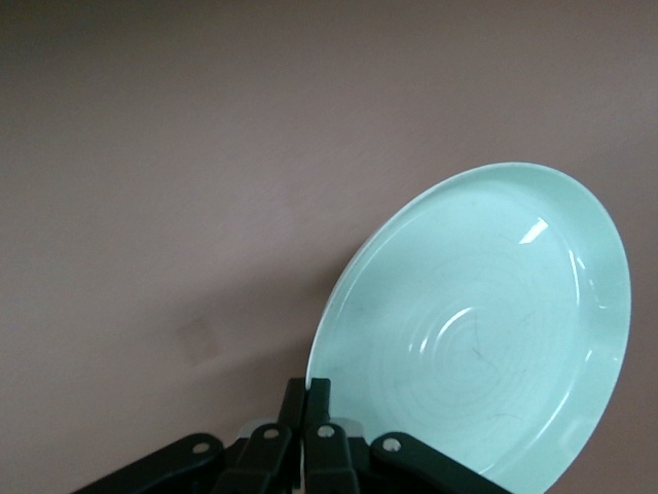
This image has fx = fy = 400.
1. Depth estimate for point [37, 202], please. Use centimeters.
26.0 cm
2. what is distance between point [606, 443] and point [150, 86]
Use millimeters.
415 mm
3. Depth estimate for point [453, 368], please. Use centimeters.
19.1 cm
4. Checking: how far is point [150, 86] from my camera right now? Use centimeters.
26.5 cm
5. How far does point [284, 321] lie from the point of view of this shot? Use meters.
0.275 m
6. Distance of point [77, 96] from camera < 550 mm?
yes
